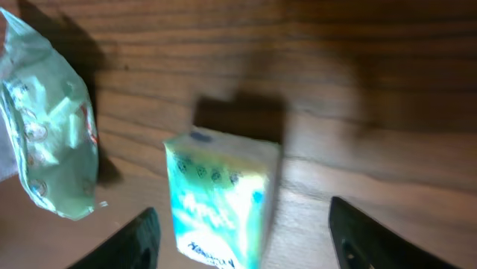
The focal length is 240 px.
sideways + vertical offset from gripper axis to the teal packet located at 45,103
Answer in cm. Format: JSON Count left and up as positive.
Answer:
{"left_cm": 9.5, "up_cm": 3.5}
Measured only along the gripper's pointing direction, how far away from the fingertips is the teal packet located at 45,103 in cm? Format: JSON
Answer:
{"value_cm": 4.2}
